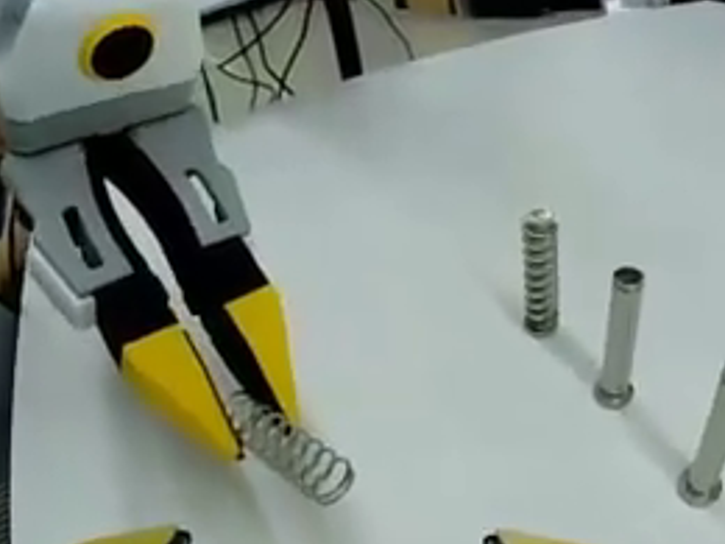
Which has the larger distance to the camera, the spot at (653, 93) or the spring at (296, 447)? spot at (653, 93)
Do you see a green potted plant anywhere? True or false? False.
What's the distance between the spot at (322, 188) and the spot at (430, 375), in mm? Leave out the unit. 224
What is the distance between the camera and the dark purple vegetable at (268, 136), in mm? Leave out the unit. Not visible.
